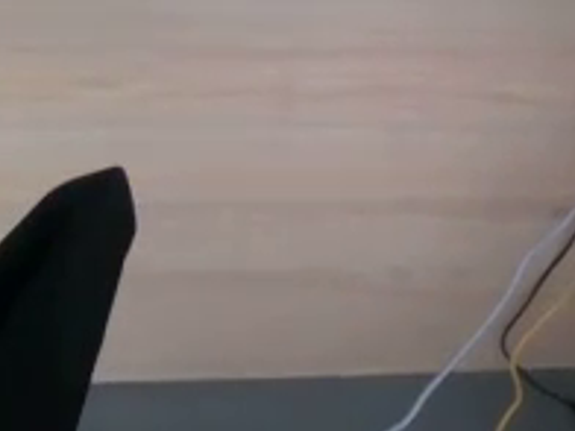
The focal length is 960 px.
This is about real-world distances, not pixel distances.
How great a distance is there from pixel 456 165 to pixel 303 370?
40.4 cm

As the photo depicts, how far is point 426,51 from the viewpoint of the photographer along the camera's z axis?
0.918m

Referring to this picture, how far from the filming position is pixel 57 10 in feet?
2.945

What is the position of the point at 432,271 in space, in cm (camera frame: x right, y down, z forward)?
(17.4, 6.6, 114.3)

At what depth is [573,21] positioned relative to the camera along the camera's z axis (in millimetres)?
885

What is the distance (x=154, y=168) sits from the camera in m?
1.035

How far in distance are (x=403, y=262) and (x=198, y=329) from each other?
0.888 feet

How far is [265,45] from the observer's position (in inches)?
36.20

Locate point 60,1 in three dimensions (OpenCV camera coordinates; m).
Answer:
(-0.187, -0.182, 0.893)

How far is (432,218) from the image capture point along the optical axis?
1.078 meters

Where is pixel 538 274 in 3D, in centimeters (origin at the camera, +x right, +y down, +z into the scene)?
(29.9, 7.0, 113.7)

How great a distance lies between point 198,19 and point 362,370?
573 mm

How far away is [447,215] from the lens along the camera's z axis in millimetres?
1074

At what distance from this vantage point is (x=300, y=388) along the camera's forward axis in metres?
1.297

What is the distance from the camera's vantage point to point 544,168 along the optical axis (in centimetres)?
102.0

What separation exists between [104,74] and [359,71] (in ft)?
0.766

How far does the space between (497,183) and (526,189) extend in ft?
0.114
